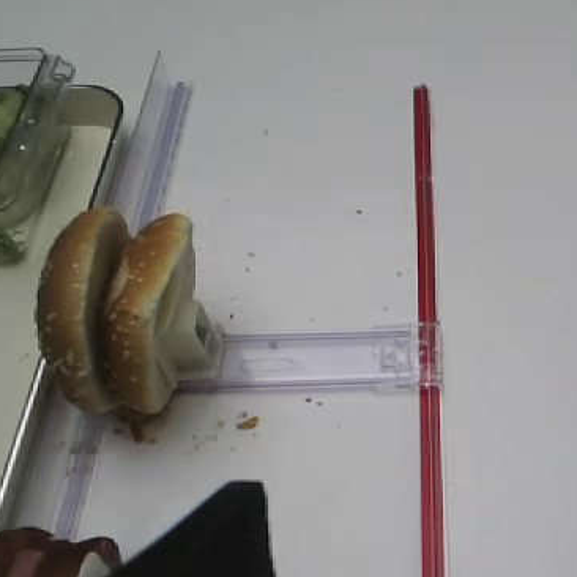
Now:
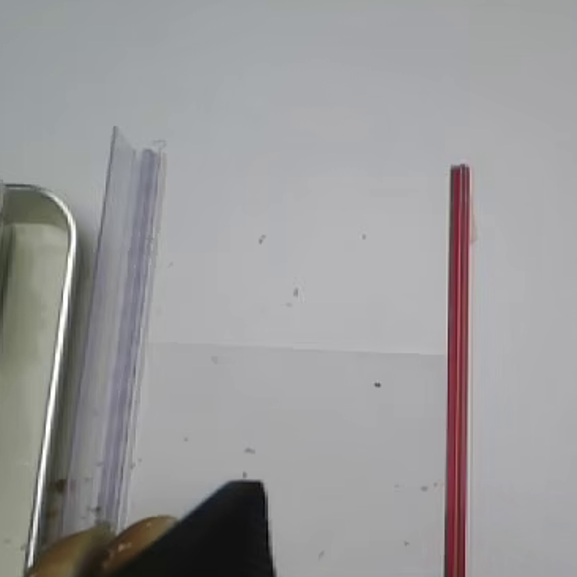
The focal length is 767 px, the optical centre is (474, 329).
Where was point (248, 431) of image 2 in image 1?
[251, 242]
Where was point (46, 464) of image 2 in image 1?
hidden
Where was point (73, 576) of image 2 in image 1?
[113, 217]
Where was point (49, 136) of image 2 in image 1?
[105, 80]
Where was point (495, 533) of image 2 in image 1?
[461, 300]
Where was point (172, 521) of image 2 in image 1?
[191, 228]
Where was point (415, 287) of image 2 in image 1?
[388, 155]
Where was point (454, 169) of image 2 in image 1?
[417, 89]
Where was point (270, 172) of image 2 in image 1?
[274, 95]
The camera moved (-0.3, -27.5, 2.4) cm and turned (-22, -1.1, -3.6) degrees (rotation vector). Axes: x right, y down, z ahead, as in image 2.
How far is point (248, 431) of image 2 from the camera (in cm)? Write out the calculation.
In image 1: (251, 242)
Lens distortion: small
With the camera's turn undone = (251, 242) rotated by (22, 1.1, 3.6) degrees = (255, -101)
Disparity in y = -101 - 431 = -532 px
Pixels from centre = -101 - 329 = -430 px
Depth = (focal length · move down - pixels from centre · move ahead) / disparity = (767 · (-27.5) - (-430) · 2.4) / (-532) = (-21092.5 - (-1032)) / (-532) = -20060.5 / (-532) = 37.7 cm
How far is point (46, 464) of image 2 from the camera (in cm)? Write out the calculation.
In image 1: hidden, so can't triangulate
Depth ≈ 35.6 cm
